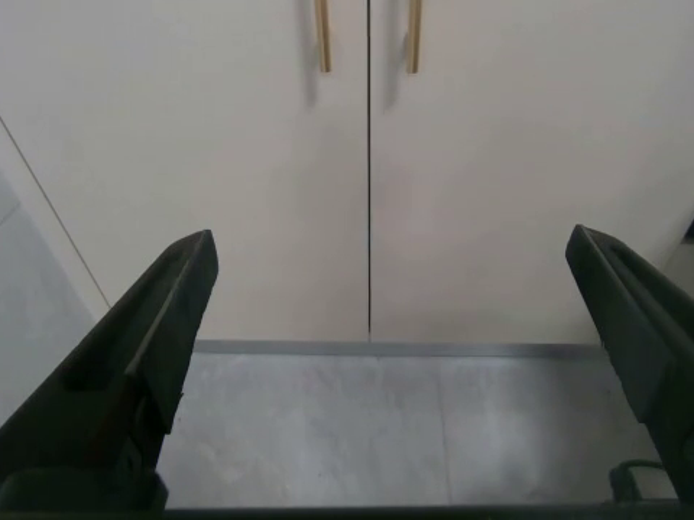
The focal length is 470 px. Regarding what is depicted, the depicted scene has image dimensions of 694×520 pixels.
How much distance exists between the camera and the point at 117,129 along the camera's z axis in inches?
20.33

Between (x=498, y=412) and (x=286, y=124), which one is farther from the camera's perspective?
(x=498, y=412)

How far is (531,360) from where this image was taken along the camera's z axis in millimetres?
892

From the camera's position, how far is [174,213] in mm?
598

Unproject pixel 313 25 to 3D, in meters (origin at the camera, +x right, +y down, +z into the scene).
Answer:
(-0.031, -0.217, 0.437)

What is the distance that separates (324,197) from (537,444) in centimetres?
55.7

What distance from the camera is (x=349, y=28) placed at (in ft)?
1.439

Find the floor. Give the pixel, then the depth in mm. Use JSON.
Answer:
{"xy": [376, 419], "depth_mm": 823}

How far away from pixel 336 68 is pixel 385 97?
0.190 ft

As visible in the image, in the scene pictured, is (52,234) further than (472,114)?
Yes

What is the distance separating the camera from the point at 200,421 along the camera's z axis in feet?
2.703

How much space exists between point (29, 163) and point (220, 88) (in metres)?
0.253

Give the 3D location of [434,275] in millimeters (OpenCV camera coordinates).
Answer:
(125, 22, 673)

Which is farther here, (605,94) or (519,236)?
(519,236)

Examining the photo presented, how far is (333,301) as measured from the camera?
2.360ft

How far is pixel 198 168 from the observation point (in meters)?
0.551

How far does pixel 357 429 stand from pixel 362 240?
1.206 feet

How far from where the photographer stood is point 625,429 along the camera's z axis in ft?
2.586
